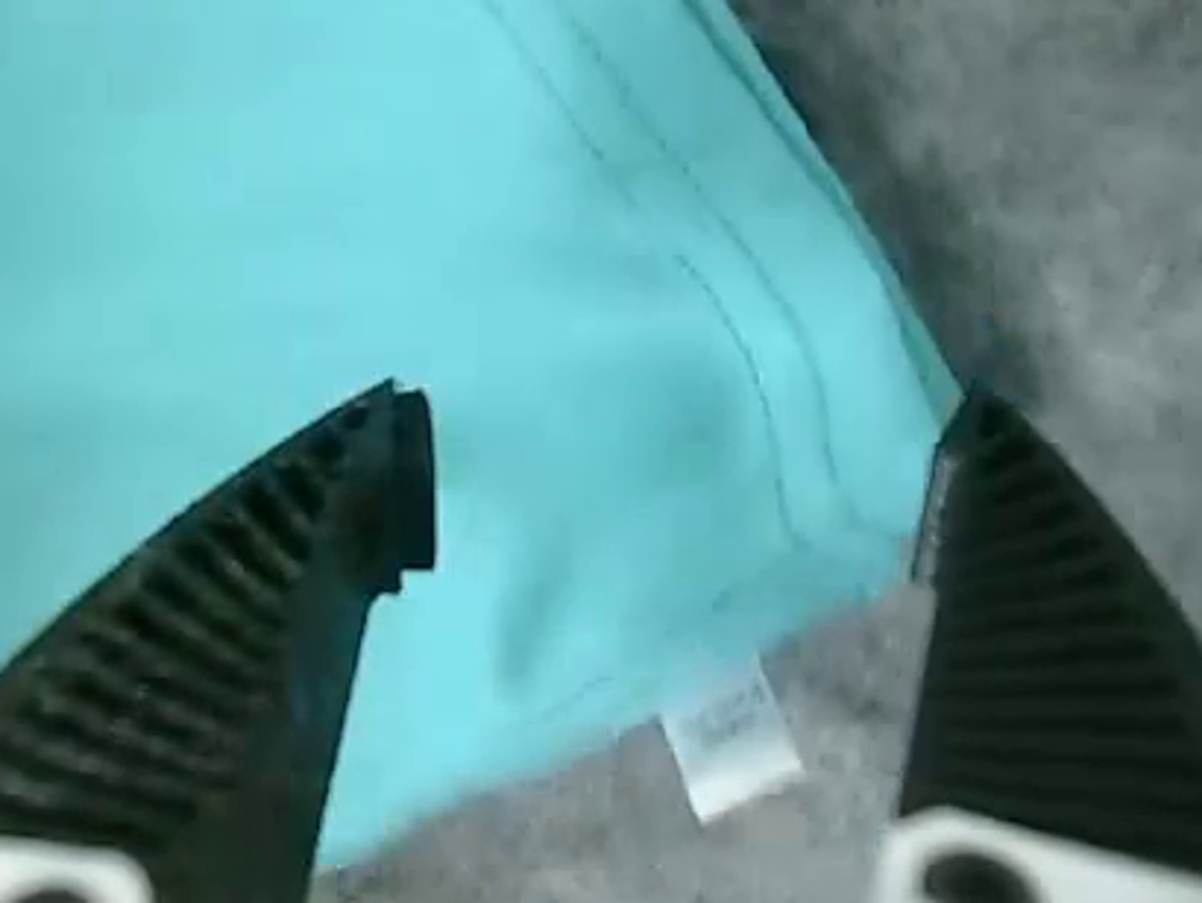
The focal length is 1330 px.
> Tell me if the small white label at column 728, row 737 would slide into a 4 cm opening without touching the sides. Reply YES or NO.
YES
